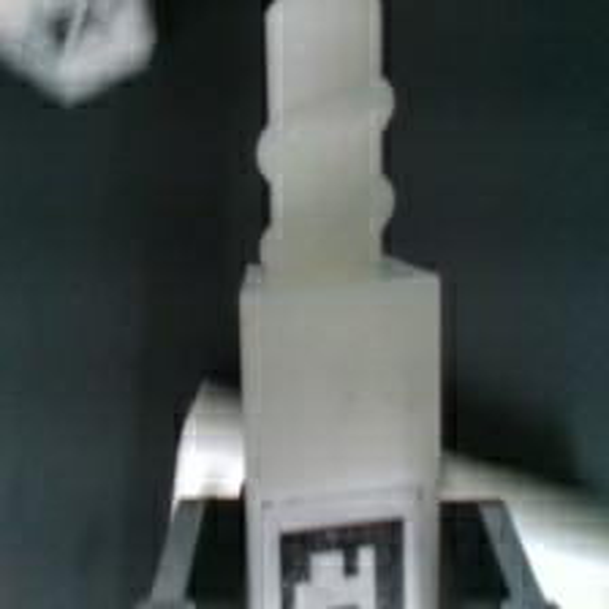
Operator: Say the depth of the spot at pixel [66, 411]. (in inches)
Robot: Roughly 6.3 inches.
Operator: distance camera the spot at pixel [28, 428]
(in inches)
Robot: Roughly 6.3 inches.
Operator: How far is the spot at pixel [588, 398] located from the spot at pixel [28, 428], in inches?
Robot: Roughly 8.6 inches.
